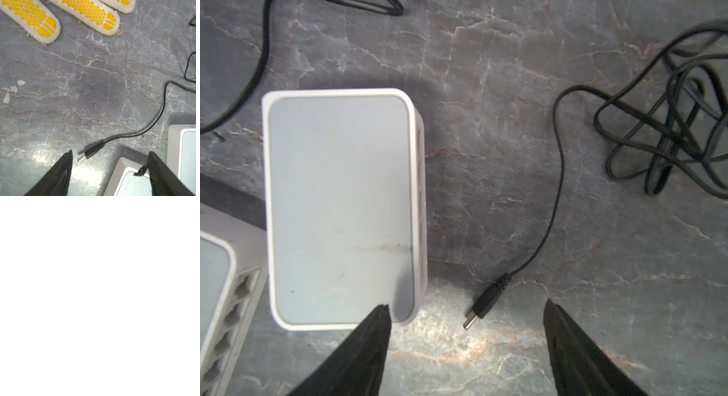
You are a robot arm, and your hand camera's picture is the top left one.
Tell me whether the jaws would still fall short of the plug seen at (90, 153) once pushed 1.6cm along their axis.
yes
Left or right of the claw is the plug seen at (90, 153)?
left
